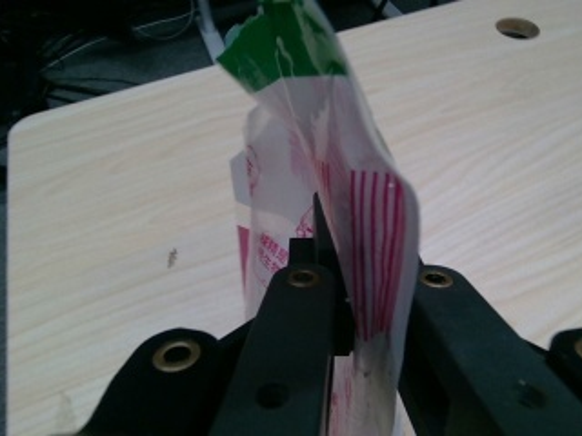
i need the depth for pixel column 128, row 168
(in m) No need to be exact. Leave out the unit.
0.35
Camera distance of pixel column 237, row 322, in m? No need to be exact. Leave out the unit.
0.26
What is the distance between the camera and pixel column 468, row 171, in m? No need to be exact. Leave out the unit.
0.32
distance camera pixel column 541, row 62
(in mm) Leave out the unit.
401
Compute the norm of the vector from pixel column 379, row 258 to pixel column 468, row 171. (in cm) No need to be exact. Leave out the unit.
28
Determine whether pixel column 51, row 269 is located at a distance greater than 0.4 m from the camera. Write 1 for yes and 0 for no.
0
